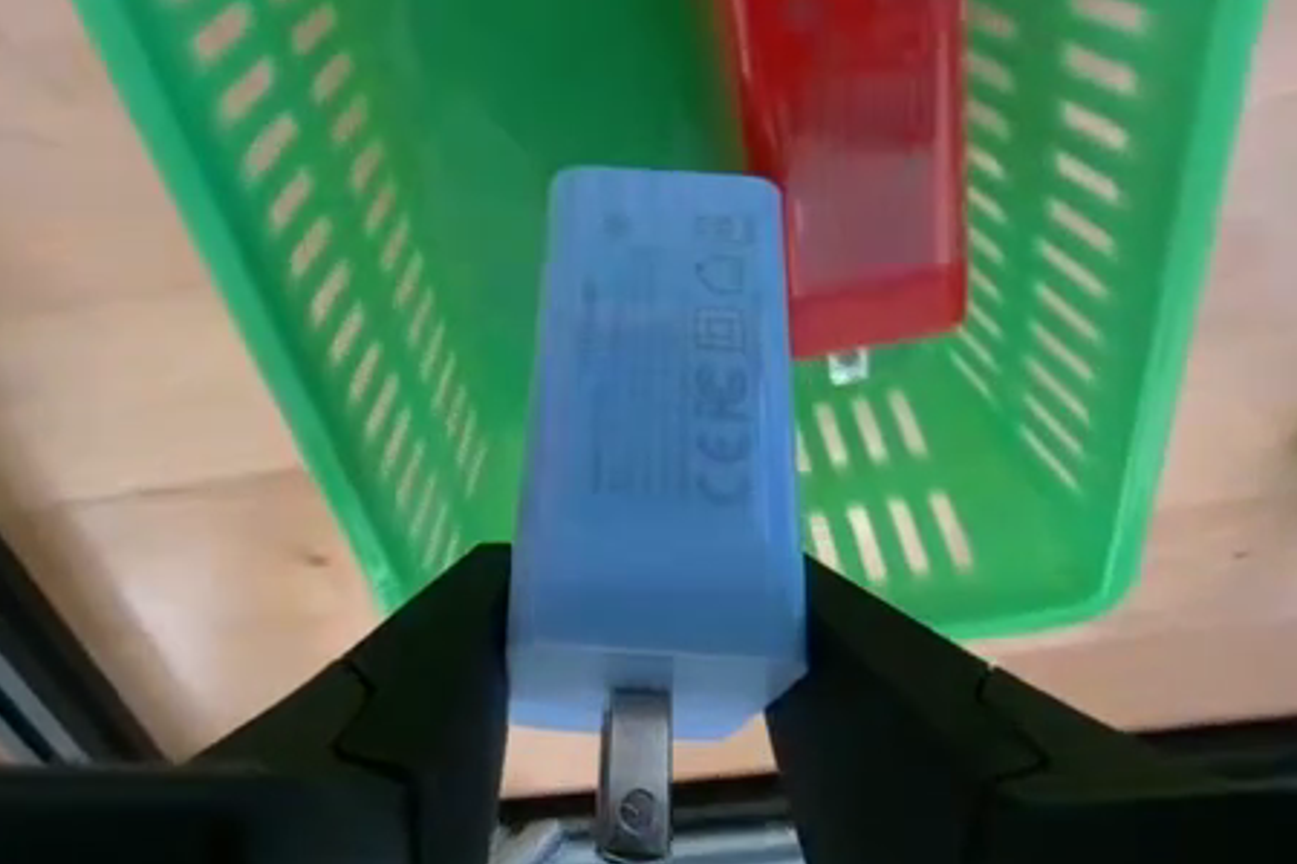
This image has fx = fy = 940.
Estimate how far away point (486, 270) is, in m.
0.167
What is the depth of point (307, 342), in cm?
12.1
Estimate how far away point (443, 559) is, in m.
0.162
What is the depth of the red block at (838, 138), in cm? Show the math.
Physical span ≈ 2.6 cm
Edge pixels: (743, 140), (960, 136)
Span in pixels = √((960 - 743)² + (140 - 136)²) = 217 px
Depth = focal length × physical span / span in pixels = 940 × 2.6 / 217 = 11.3 cm
